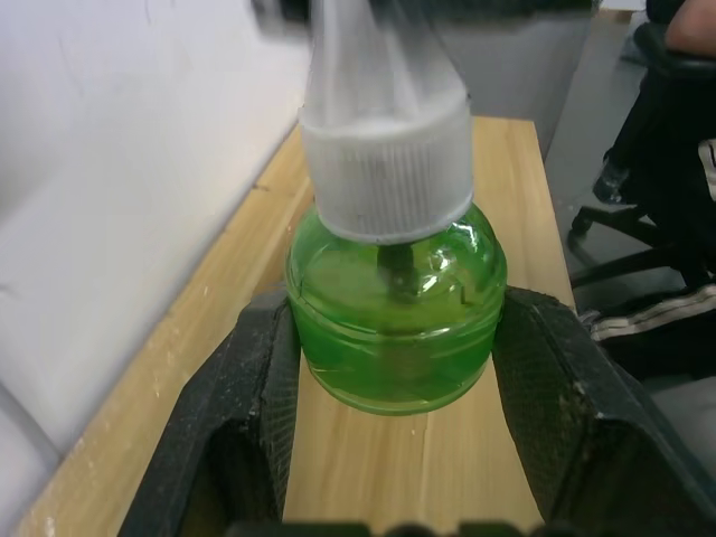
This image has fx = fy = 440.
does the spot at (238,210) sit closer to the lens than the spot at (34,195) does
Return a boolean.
False
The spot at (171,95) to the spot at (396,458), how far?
About 0.278 meters.
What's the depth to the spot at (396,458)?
About 0.239 meters.
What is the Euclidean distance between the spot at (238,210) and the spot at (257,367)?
About 0.377 meters.
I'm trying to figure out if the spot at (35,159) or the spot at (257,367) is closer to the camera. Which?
The spot at (257,367).
